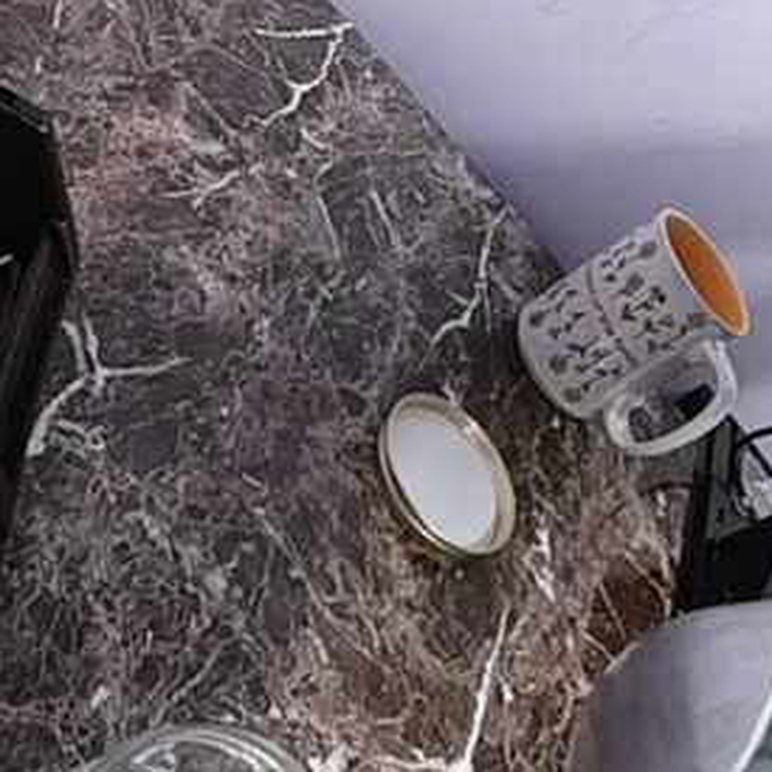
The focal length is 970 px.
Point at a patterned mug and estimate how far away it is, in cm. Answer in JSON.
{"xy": [652, 308], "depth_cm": 53.9}
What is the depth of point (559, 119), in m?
0.707
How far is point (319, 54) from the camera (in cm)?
57.2
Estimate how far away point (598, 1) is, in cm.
64.8
